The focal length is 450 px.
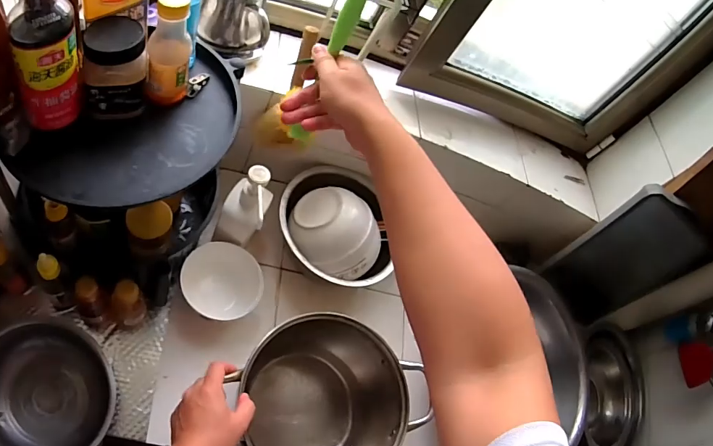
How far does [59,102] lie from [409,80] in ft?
1.814

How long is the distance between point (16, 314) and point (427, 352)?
2.107ft

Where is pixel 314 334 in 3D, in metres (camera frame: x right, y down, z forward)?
(-0.063, 0.171, 0.674)

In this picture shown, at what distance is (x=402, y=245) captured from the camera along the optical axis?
0.384 meters

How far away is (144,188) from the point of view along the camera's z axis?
0.422 m

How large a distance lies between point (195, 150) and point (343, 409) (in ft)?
1.567

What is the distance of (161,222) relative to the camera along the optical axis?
0.560 meters

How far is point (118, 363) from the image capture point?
0.579m

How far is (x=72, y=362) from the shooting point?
0.536 metres

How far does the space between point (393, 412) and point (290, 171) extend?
0.421 m

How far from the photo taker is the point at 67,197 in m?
0.381

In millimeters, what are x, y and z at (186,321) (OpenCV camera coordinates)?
(-262, 151, 645)

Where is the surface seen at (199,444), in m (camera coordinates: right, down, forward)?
(-0.161, 0.237, 0.415)

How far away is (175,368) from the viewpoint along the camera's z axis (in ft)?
1.984

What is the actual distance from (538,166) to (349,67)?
0.588 meters

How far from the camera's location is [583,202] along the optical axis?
910 millimetres

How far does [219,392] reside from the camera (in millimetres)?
477
